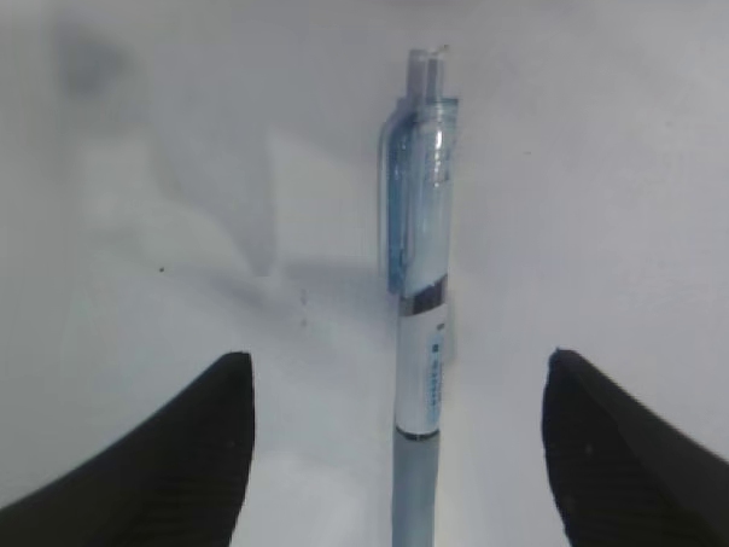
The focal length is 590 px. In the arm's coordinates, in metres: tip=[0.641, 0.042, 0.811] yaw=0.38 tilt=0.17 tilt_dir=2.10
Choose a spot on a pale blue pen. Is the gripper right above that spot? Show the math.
Pale blue pen: pixel (421, 295)
Going straight down, the gripper lands at: (399, 346)
Offset right in the image ≈ 0.005 m
Offset up in the image ≈ 0.013 m
Image right, in the arm's axes = (cos(yaw), sin(yaw)) = (cos(0.38), sin(0.38)) = (0.929, 0.371)
Image up, in the arm's axes = (-sin(yaw), cos(yaw)) = (-0.371, 0.929)
Move = offset right × image right + offset up × image up = 0.005 × (0.929, 0.371) + 0.013 × (-0.371, 0.929) = (0.000, 0.014) m
Target = tip + move = (0.641, 0.042) + (0.000, 0.014) = (0.641, 0.056) m
Length of the move = √(0.000² + 0.014²) = 0.014 m
Lined up (within 0.02 m)? 0.014 < 0.02, so yes
